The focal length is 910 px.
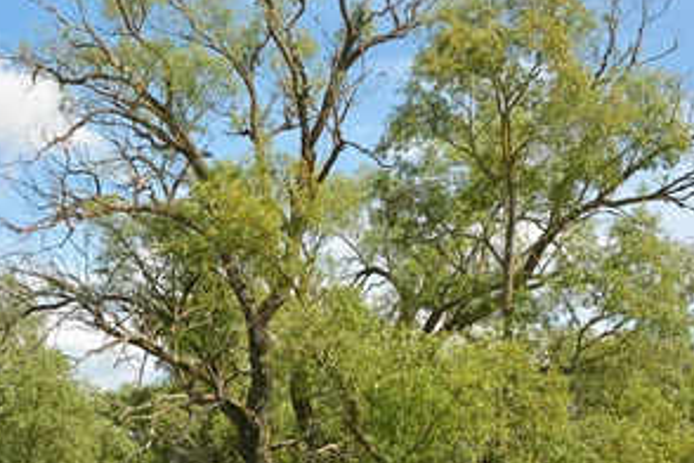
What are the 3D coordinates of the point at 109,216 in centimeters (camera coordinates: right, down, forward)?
(-493, -32, 1928)

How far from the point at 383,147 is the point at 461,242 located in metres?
2.92

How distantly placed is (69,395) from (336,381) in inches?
1078

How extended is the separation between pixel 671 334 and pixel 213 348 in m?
10.3

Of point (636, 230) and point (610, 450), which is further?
point (636, 230)

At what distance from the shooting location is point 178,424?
19792 mm

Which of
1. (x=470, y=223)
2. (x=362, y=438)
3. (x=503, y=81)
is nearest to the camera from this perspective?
(x=362, y=438)

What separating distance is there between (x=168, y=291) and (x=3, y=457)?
24.6 meters

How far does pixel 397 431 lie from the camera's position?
470 inches

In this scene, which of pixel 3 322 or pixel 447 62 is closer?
pixel 447 62

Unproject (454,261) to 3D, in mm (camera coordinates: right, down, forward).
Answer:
(2207, 600, 18392)

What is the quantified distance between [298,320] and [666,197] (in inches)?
320

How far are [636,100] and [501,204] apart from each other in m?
3.14

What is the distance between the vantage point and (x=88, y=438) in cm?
4041

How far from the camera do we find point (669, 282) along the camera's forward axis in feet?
50.4

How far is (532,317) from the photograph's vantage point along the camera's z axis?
50.8 ft

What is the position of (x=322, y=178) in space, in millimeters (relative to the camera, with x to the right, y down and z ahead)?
(-535, -1190, 20336)

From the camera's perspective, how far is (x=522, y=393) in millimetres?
12239

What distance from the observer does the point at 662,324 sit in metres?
15.3

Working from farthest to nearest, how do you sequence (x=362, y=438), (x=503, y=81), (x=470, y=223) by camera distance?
(x=470, y=223)
(x=503, y=81)
(x=362, y=438)

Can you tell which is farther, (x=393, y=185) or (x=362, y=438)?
(x=393, y=185)

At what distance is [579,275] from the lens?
15521mm

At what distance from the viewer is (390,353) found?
12.3 meters
